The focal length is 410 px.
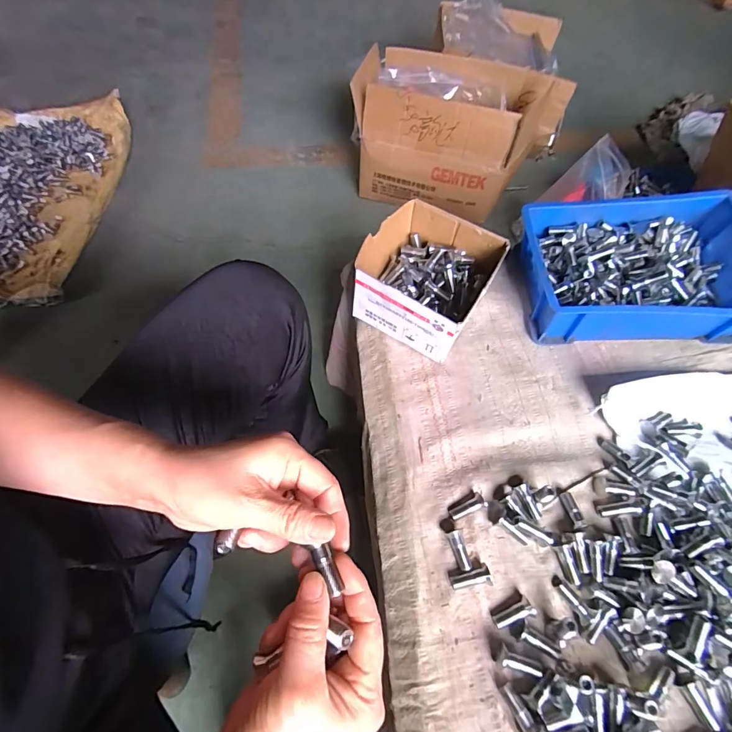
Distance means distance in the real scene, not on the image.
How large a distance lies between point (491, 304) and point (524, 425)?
17.1 centimetres

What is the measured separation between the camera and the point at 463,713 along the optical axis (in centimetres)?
32.2

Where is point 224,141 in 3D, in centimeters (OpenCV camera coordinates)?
(-41.7, -66.1, 120.4)

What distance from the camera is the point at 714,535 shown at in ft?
1.226

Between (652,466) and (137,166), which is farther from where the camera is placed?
(137,166)

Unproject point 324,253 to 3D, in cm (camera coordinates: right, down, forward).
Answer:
(-10.4, -27.7, 100.8)

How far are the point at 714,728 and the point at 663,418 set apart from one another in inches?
10.70

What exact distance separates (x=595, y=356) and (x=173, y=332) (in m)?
0.474

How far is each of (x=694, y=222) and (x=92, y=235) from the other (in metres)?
1.171

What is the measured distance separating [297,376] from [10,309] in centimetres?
79.2

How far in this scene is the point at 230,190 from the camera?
1.118 meters

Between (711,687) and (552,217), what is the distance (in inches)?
19.64

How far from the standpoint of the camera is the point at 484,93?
1.024 metres

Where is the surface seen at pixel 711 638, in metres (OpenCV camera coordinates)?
(0.280, 0.221, 0.331)

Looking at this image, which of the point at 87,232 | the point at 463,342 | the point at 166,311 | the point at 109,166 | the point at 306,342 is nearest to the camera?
the point at 166,311

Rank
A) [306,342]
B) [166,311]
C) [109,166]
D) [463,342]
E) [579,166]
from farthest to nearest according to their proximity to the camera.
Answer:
[109,166]
[579,166]
[463,342]
[306,342]
[166,311]

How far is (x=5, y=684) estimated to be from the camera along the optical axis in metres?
0.200

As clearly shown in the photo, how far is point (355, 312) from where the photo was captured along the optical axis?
0.499 meters

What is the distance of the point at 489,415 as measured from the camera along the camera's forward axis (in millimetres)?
454

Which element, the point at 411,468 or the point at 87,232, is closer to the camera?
the point at 411,468

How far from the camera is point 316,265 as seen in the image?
3.245ft

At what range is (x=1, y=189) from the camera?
1.072 metres

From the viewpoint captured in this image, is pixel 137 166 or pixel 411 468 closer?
pixel 411 468
